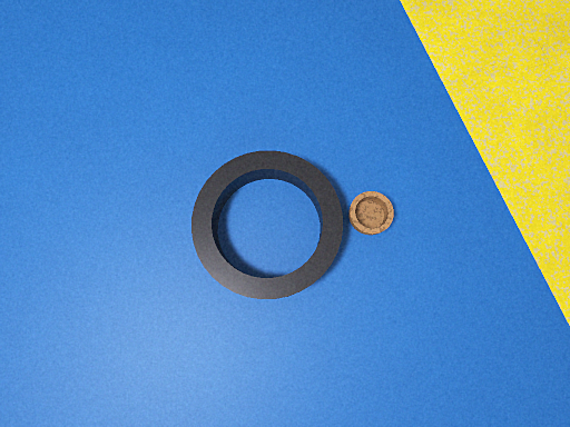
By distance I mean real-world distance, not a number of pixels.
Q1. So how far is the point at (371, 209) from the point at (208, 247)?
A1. ~121mm.

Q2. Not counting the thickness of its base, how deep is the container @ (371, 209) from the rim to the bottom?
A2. ~10mm.

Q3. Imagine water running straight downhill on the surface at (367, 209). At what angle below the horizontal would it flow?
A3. ~0 degrees.

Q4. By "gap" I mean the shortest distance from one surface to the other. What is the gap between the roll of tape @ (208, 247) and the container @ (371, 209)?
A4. ~7mm.

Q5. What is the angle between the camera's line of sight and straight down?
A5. ~12 degrees.

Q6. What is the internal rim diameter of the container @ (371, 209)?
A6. ~23mm.

